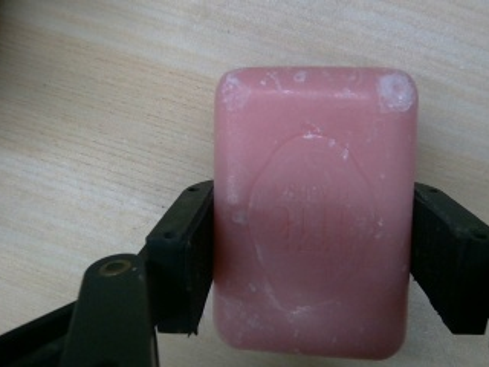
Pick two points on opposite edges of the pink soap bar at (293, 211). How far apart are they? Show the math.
Real size ≈ 4.8 cm
Edge pixels: (214, 210), (409, 213)
Size in pixels = √((409 - 214)² + (213 - 210)²) = 195 px
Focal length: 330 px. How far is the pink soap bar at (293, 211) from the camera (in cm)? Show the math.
Distance from the camera = focal length × real size / size in pixels = 330 × 4.8 / 195 = 8.1 cm
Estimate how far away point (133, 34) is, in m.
0.113
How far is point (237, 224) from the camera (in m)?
0.082
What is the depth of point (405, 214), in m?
0.079
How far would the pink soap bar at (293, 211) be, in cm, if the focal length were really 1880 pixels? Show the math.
Distance from the camera = focal length × real size / size in pixels = 1880 × 4.8 / 195 = 46.3 cm
